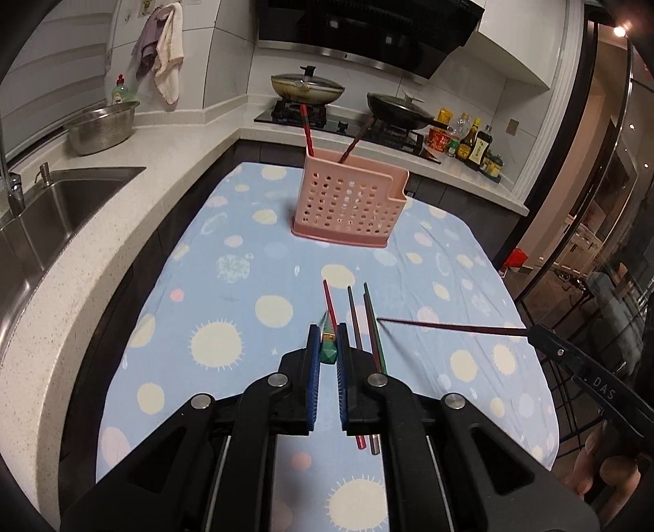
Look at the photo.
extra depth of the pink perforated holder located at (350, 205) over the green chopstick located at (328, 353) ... 28.3 centimeters
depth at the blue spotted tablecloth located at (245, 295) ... 31.9 centimeters
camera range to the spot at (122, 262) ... 25.1 centimeters
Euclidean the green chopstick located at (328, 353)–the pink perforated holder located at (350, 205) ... 31.8 centimeters
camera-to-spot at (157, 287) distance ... 28.6 centimeters
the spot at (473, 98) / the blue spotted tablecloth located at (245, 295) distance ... 160.5 centimeters
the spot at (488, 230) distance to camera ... 103.2 centimeters
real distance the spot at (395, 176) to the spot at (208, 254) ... 34.6 centimeters
